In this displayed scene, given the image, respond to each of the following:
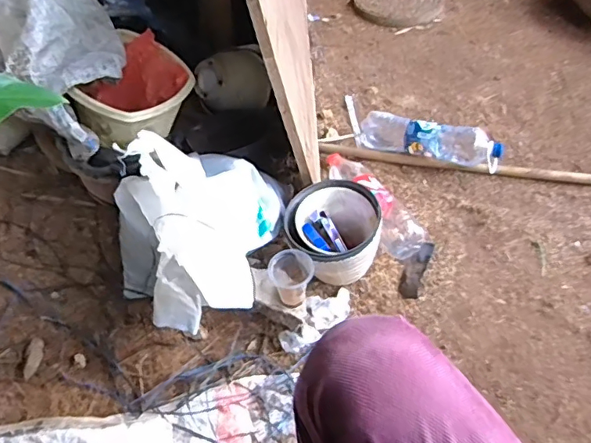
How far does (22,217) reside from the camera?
116.0 cm

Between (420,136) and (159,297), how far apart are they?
0.67 meters

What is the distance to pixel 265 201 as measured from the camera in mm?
950

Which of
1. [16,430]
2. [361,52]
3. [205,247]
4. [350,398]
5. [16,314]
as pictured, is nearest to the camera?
[350,398]

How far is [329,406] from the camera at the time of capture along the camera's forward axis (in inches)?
13.68

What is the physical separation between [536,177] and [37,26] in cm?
104.3

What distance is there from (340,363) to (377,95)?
113.7cm

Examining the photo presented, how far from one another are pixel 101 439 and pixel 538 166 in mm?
1052

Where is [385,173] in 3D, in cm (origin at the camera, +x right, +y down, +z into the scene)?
(21.9, -11.7, 119.8)

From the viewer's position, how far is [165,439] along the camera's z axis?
84.2cm

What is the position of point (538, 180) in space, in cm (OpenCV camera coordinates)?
(57.0, -9.6, 113.5)

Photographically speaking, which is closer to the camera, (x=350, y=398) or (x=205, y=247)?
(x=350, y=398)

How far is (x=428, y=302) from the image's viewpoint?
3.106 ft

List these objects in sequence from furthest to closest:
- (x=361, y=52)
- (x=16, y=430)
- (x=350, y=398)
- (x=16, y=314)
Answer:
1. (x=361, y=52)
2. (x=16, y=314)
3. (x=16, y=430)
4. (x=350, y=398)

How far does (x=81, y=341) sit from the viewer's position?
962mm

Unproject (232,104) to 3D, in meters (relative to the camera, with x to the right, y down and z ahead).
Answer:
(-0.145, -0.279, 1.214)

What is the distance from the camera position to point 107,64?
3.009 ft

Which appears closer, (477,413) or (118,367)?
(477,413)

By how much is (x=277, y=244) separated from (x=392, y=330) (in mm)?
699

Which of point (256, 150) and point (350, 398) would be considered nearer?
point (350, 398)

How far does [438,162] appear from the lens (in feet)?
3.79

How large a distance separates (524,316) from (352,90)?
761 mm

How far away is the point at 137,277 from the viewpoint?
969 millimetres
